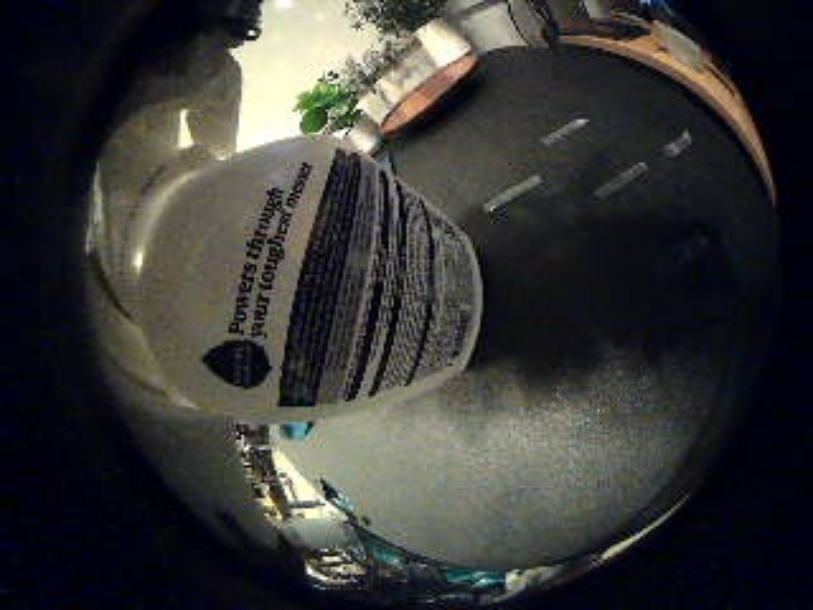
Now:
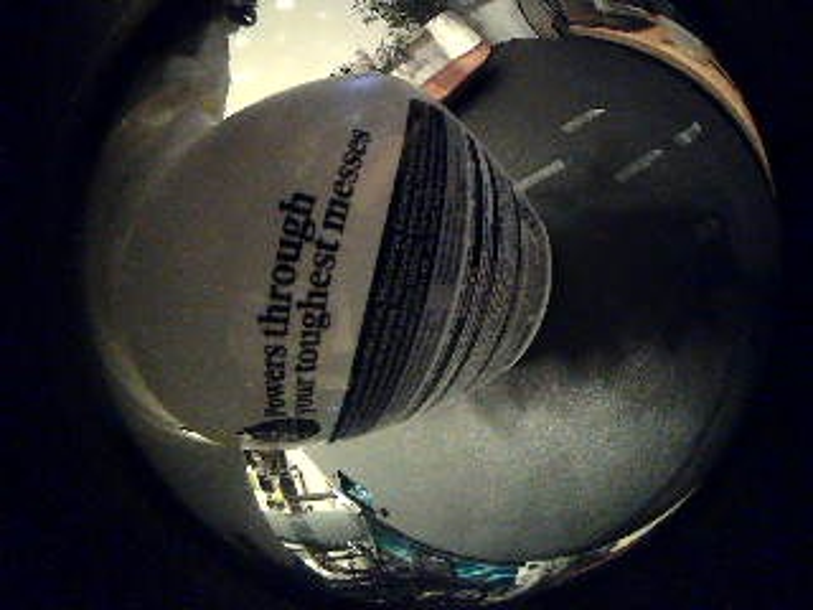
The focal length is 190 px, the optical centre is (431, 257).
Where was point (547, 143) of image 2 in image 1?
[526, 156]
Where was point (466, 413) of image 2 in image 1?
[441, 428]
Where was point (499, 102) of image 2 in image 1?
[482, 113]
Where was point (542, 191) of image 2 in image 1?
[519, 207]
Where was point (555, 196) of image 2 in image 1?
[532, 212]
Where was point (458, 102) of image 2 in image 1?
[443, 110]
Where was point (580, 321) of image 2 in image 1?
[553, 342]
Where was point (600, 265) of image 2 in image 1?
[576, 285]
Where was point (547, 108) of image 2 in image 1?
[529, 119]
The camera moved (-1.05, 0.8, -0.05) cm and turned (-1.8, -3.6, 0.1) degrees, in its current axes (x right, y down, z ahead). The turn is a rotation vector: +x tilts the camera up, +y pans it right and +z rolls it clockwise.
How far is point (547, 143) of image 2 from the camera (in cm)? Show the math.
Match in image 1: (526, 156)
Lens distortion: too large to triangulate
Depth by eye ≈ 14.0 cm
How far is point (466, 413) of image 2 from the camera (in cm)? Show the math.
Match in image 1: (441, 428)
Lens distortion: too large to triangulate
Depth by eye ≈ 10.7 cm
